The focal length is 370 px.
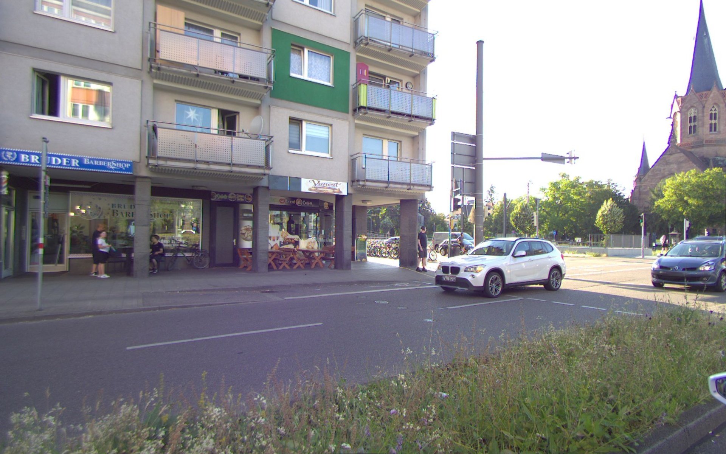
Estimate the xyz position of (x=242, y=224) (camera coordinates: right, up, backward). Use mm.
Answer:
(-5348, 207, -16159)

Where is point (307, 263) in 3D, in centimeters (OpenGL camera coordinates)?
(-269, -148, -1719)

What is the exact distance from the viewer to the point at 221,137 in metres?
12.5

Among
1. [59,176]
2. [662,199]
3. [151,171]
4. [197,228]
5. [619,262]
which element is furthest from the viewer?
[662,199]

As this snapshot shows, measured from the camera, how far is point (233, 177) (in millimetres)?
13082

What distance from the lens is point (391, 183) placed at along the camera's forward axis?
15.7 m

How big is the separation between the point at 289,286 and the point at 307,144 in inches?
242

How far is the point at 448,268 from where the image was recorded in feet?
34.9

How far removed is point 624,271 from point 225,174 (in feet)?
54.2

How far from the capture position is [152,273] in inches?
475

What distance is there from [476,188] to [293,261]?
10315 millimetres

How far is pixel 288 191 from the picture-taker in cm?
1618

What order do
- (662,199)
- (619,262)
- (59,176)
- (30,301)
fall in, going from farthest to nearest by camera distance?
(662,199) → (619,262) → (59,176) → (30,301)

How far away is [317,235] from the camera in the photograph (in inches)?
732

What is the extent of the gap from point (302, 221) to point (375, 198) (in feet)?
17.5

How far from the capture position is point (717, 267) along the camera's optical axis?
10886 mm

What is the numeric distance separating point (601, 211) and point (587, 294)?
2080 inches

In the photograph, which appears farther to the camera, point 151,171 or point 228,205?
point 228,205

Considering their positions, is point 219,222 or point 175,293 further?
point 219,222

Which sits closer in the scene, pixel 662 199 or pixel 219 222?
pixel 219 222

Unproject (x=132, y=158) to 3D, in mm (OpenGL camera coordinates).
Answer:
(-7193, 2120, -11502)

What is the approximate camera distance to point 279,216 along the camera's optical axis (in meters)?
17.5

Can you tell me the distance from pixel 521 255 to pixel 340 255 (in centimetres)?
740
